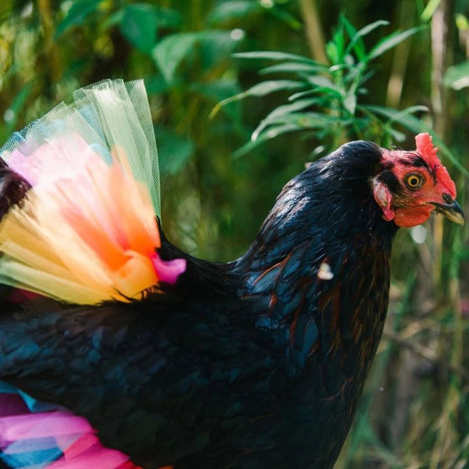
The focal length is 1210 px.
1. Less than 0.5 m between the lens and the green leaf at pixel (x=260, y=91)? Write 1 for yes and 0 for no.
0
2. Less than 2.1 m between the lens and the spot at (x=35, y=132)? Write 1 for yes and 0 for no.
1
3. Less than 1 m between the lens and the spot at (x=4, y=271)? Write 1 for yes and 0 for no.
1
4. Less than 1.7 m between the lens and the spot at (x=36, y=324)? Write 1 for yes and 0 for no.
1
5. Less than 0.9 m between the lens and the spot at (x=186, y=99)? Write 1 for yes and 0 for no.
0
